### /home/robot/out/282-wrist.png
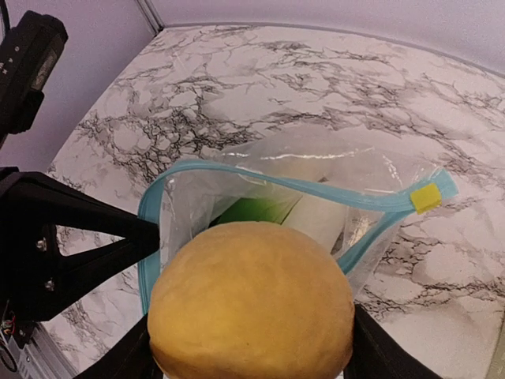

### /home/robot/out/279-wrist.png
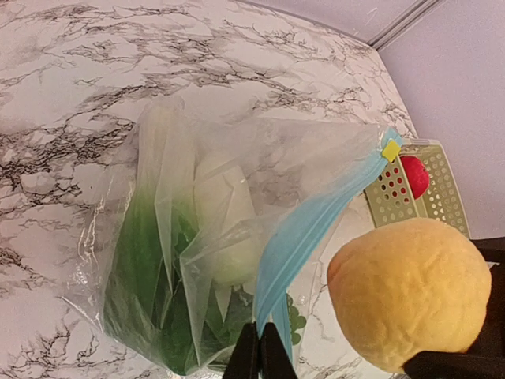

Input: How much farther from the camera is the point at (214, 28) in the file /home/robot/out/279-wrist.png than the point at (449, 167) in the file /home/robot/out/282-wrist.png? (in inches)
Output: 3.4 in
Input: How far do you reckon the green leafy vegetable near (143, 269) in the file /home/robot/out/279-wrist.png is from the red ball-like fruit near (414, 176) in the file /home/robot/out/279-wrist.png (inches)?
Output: about 15.6 in
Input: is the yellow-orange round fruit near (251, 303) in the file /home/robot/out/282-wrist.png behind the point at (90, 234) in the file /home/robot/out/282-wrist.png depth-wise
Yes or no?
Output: no
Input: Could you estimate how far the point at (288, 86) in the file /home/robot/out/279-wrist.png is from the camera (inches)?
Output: about 15.3 in
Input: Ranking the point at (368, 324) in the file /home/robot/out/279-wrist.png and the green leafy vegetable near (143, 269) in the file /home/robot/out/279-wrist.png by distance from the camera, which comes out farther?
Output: the green leafy vegetable near (143, 269) in the file /home/robot/out/279-wrist.png
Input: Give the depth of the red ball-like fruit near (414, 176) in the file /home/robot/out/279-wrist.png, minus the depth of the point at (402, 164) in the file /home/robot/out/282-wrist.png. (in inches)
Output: 3.1 in
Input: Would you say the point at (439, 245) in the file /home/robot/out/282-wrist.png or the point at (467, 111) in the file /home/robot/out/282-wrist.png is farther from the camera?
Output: the point at (467, 111) in the file /home/robot/out/282-wrist.png
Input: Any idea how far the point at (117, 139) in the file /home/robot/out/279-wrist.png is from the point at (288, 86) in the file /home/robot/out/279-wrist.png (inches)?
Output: about 10.4 in
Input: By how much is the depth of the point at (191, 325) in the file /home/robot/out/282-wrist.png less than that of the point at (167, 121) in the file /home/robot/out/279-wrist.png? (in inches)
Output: 8.3 in
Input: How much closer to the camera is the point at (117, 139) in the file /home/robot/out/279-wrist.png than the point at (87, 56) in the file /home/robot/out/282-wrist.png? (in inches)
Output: 12.1 in
